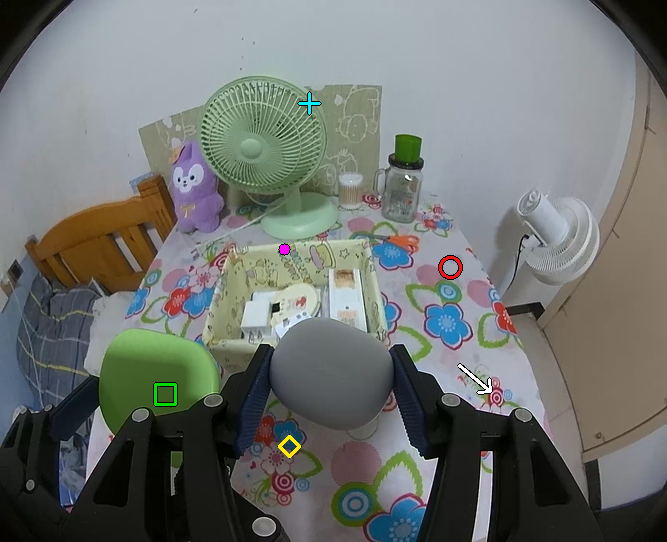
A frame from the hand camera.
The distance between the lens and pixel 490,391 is 11in.
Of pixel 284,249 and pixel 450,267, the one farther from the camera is pixel 450,267.
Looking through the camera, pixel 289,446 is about 10in away.
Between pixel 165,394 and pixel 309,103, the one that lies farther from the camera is pixel 309,103.
